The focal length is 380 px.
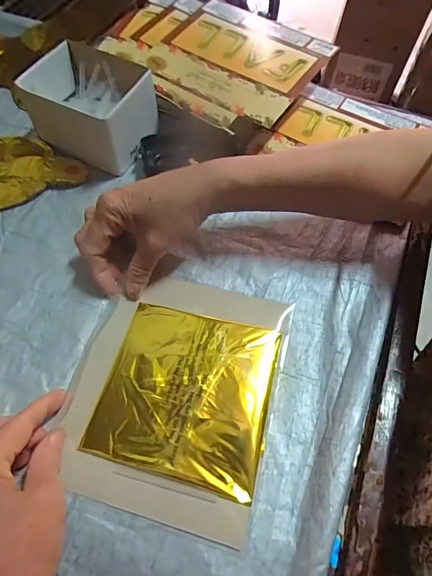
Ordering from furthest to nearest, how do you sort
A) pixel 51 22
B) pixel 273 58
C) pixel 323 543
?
pixel 51 22
pixel 273 58
pixel 323 543

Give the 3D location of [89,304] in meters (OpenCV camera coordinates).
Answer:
(-0.120, 0.016, 0.356)

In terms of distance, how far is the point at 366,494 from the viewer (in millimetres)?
273

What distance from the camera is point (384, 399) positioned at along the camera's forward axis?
30.8 cm

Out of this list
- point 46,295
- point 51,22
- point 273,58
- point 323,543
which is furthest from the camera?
point 51,22

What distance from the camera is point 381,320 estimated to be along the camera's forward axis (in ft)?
1.109

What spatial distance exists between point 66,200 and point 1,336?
16.1cm

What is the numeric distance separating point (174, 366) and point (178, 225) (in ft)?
0.395

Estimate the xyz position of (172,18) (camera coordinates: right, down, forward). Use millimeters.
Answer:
(-56, -350, 480)

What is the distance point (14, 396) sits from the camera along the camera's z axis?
317 mm

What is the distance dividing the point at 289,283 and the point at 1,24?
59.7 centimetres

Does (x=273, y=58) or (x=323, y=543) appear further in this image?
(x=273, y=58)

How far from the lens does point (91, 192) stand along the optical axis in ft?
1.351

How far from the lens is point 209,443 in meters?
0.295

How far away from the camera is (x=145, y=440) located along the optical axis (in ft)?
0.975

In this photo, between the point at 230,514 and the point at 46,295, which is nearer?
the point at 230,514

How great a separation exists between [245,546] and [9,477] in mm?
164

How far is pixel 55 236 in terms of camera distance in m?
0.392

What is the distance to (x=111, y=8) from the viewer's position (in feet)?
3.397

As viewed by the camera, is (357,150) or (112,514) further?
(357,150)

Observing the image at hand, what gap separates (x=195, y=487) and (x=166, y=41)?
0.495m

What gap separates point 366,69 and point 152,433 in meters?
1.450

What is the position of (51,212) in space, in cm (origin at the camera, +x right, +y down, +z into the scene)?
(-18.0, -8.3, 40.7)
